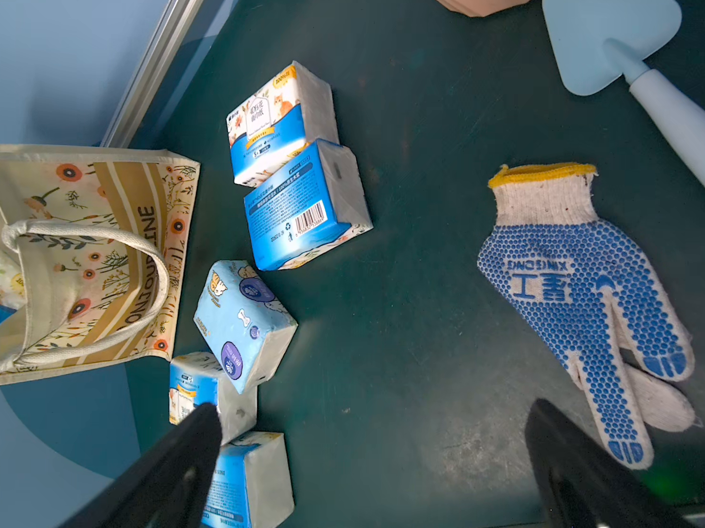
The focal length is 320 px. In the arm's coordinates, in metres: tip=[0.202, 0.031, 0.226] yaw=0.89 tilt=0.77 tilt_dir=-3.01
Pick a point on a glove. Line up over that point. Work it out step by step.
Glove: pixel (586, 307)
Going straight down, the gripper lands at: (514, 316)
Error right in the image ≈ 0.051 m
Error up in the image ≈ 0.013 m
Image right, in the arm's axes = (cos(yaw), sin(yaw)) = (cos(0.89), sin(0.89)) = (0.629, 0.777)
Image up, in the arm's axes = (-sin(yaw), cos(yaw)) = (-0.777, 0.629)
Move = error right * image right + error up * image up = 0.051 * (0.629, 0.777) + 0.013 * (-0.777, 0.629) = (0.022, 0.048) m
New position = tip + move = (0.202, 0.031) + (0.022, 0.048) = (0.224, 0.079) m
Length of the move = sqrt(0.022^2 + 0.048^2) = 0.053 m
Already lined up (within 0.02 m)? 0.053 >= 0.02, so no
